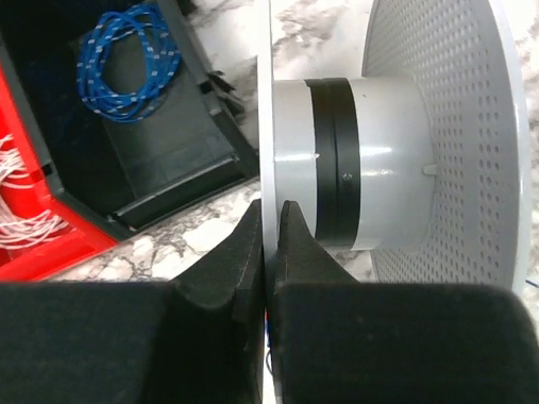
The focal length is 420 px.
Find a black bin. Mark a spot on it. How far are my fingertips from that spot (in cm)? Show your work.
Where the fingertips would meet: at (276, 210), depth ≈ 14.9 cm
Black bin: at (123, 175), depth ≈ 32.5 cm
Forward = object depth - fingertip depth = 32.5 - 14.9 = 17.6 cm
Right of the fingertips ≈ -12.8 cm
Down from the fingertips ≈ -0.4 cm
Straight-line distance = √(forward² + right² + down²) = √(17.6² + (-12.8)² + (-0.4)²) = 21.8 cm
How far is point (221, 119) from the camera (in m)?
0.25
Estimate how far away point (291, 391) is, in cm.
2.9
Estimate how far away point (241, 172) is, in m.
0.28
